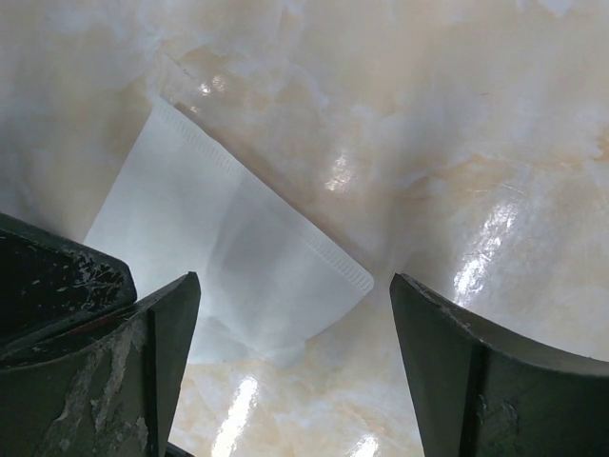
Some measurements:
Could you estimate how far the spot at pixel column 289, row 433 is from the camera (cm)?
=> 17.5 centimeters.
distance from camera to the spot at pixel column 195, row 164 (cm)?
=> 15.8 centimeters.
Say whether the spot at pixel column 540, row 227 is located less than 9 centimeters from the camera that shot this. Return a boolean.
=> False
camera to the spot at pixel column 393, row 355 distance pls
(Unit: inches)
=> 6.2 inches.
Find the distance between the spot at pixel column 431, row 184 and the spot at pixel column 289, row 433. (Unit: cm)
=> 13.0 centimeters.
